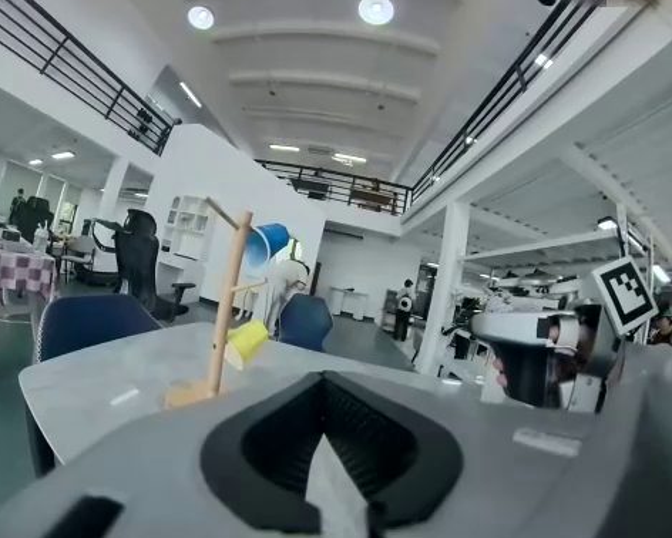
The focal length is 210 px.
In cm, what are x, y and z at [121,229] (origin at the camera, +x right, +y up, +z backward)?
(-152.8, 28.6, -111.2)

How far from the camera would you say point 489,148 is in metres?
1.872

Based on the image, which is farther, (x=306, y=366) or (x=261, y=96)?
(x=261, y=96)

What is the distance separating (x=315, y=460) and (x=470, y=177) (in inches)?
118.35

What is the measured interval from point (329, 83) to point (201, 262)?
5427 millimetres

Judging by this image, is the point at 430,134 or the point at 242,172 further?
the point at 430,134

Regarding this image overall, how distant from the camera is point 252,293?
325.9 cm

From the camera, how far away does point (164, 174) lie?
138.78 inches

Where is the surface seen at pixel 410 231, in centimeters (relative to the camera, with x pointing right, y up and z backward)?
(166.5, 83.5, -466.4)

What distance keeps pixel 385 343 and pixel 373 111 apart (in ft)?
20.321

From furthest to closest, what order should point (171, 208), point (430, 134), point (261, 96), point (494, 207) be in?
point (261, 96)
point (430, 134)
point (171, 208)
point (494, 207)

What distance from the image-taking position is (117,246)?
115.7cm

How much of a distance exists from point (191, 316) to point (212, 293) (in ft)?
3.098

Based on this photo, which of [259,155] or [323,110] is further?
[259,155]

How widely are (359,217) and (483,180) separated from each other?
3.211 metres

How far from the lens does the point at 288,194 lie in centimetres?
368.6

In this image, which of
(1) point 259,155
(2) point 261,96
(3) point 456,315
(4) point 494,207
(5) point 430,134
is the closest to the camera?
(3) point 456,315

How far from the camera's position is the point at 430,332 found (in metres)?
2.654

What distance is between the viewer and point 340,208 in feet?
16.617

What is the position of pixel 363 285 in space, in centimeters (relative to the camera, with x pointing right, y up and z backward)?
(74.9, -43.8, -576.0)

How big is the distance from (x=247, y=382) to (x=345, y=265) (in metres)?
5.382

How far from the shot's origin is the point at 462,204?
2700 millimetres

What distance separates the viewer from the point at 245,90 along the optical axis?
512.1 centimetres
